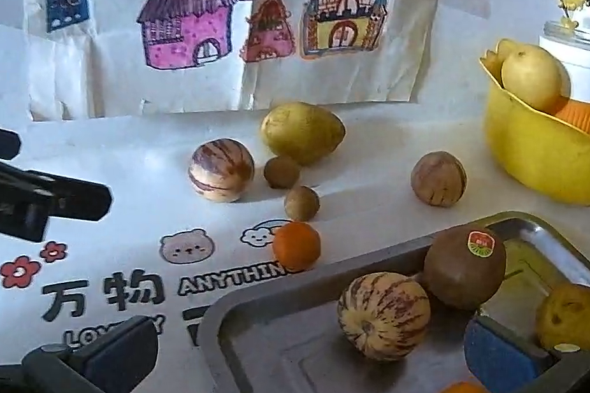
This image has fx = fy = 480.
If the goal is to get the yellow fruit located at (576, 314) farther from the photo's vertical midline, should I tap its left or right side?
a) right b) left
-> b)
Which side of the striped melon-like fruit located at (385, 308) would you tap to send it toward the middle of the picture, right or left?
a) right b) left
-> a)
From which side should air be blown at the yellow fruit located at (576, 314) to move it away from the photo's middle, left or right?
a) left b) right
-> a)
